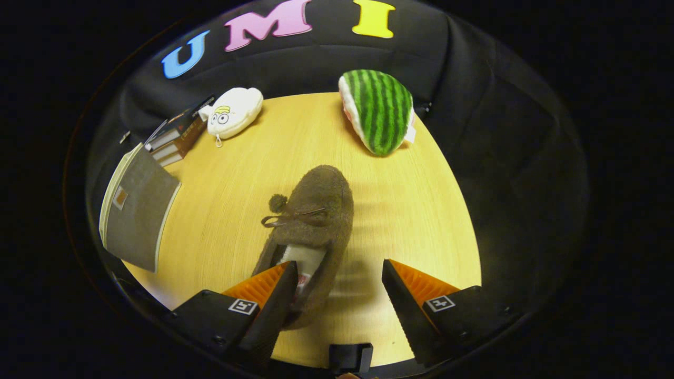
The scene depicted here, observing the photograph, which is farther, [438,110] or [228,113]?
[438,110]

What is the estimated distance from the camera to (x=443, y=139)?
0.709 meters

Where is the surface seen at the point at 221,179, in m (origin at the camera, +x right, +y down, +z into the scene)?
(-0.250, -0.039, 0.295)

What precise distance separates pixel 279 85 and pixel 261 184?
58.8 centimetres

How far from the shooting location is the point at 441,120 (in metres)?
0.673

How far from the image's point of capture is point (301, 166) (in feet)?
1.008

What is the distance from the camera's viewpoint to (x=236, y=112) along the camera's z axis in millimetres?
330

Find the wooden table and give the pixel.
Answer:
(421, 221)

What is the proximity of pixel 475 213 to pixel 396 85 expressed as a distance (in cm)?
65.7

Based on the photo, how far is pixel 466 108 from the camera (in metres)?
0.489

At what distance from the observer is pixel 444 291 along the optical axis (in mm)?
77

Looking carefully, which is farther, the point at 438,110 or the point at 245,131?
the point at 438,110

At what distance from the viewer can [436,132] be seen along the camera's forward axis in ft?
2.456

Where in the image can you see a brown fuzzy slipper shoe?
(316,221)

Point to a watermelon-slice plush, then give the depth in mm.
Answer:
(379, 108), 257 mm

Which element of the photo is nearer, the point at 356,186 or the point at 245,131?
the point at 356,186

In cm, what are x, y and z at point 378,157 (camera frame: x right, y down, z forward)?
(7.1, -8.6, 32.0)

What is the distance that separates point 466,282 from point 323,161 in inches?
13.44

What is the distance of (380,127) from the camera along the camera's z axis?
272 mm

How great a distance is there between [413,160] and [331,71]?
0.573m
